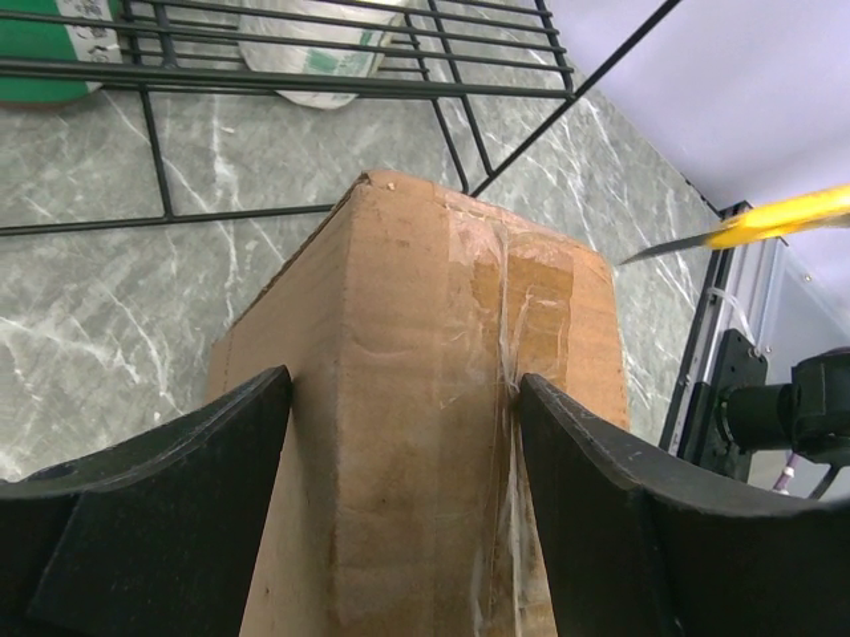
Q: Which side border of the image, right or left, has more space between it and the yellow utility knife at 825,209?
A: Left.
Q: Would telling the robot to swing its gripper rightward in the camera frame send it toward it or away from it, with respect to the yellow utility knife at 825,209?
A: Toward it.
